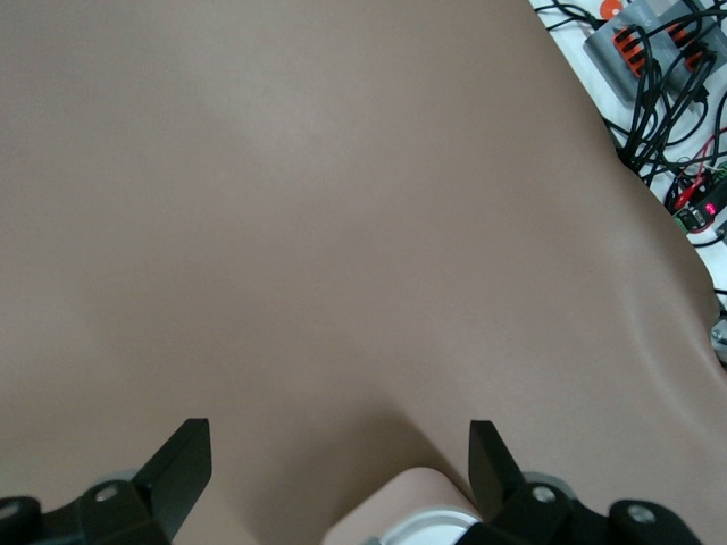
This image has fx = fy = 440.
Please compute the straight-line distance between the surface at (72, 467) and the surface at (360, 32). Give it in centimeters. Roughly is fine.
The distance of the surface at (72, 467) from the surface at (360, 32) is about 64 centimetres.
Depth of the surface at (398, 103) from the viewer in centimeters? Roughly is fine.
The picture puts the surface at (398, 103) at a depth of 53 centimetres.
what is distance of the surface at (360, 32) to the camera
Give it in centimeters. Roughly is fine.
The surface at (360, 32) is at a depth of 52 centimetres.
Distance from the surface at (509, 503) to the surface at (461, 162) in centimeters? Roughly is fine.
Taking depth into account, the surface at (461, 162) and the surface at (509, 503) are 48 centimetres apart.
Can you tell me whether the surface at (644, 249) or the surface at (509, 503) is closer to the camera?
The surface at (644, 249) and the surface at (509, 503) differ in depth, and the closer of them is the surface at (509, 503).
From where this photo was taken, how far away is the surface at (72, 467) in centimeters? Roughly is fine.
In camera coordinates, the surface at (72, 467) has a depth of 55 centimetres.
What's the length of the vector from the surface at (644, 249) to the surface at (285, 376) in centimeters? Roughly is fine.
In the real scene, the surface at (644, 249) and the surface at (285, 376) are separated by 48 centimetres, point to point.
